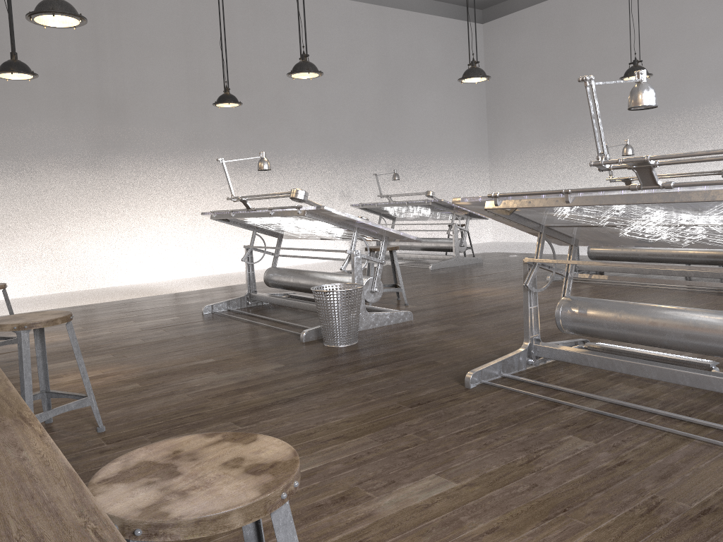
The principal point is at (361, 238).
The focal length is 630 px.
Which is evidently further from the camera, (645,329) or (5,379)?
(645,329)

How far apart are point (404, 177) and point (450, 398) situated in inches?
341

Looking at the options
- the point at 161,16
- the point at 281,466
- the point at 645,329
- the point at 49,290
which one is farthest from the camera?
the point at 161,16

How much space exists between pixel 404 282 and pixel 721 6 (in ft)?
20.7

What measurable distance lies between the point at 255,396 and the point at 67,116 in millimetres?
6318

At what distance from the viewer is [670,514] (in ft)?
5.67

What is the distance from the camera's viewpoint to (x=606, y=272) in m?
6.91

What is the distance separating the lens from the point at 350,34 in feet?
34.7

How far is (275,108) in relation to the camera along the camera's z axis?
384 inches

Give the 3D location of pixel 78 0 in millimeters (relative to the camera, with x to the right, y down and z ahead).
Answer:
(-3631, -3058, 8030)

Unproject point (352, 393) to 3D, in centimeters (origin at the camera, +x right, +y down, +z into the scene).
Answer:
(-4, 75, 301)

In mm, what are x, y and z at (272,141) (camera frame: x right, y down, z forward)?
(-1387, -1504, 9709)

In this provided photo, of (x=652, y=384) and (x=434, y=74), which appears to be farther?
(x=434, y=74)

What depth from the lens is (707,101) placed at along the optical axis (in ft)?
30.1

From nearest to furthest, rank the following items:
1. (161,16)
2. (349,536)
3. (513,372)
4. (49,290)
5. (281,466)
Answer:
(281,466), (349,536), (513,372), (49,290), (161,16)

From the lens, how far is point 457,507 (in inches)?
72.4

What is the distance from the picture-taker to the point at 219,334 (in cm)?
465

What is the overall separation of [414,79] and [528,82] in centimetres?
218

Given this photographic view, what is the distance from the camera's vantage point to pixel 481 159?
1250cm

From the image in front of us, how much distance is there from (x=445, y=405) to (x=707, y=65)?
8.56m

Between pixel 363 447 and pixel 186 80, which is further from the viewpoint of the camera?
pixel 186 80

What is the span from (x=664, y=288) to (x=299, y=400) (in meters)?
3.97

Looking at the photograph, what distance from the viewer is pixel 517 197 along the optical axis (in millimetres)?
2801
